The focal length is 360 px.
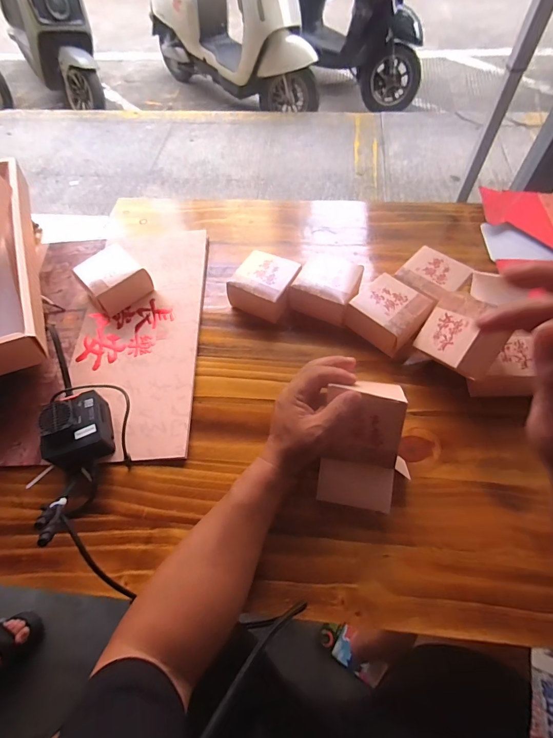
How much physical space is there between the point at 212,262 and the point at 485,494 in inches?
21.74

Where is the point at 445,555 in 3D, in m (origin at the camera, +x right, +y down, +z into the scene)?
(0.188, 0.209, 0.407)

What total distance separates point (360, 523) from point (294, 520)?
0.08 m

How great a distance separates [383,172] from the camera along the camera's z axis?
2189 mm

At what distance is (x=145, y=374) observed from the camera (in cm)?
53.9

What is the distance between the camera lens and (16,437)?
1.638ft

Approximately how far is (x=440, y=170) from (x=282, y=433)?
2.37m

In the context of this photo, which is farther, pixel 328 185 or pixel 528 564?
pixel 328 185

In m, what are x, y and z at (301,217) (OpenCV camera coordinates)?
(0.048, -0.291, 0.701)

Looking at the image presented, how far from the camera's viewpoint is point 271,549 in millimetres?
414

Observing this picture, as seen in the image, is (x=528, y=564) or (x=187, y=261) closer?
(x=528, y=564)

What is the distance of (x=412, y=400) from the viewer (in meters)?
0.51

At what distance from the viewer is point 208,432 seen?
49.4cm

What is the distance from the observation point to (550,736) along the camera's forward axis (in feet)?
2.82

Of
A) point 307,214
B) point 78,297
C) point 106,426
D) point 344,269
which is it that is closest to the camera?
point 106,426

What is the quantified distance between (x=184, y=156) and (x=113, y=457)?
2.46 metres

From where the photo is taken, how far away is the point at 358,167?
221.3 cm

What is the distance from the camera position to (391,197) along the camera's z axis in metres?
2.04

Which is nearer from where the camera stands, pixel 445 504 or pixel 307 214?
pixel 445 504

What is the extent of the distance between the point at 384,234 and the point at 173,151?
2.30 m

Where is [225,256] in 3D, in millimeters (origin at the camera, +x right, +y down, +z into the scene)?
(-93, -206, 666)

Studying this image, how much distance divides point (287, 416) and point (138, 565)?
0.25 m

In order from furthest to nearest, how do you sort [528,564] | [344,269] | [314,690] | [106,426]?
1. [314,690]
2. [344,269]
3. [106,426]
4. [528,564]
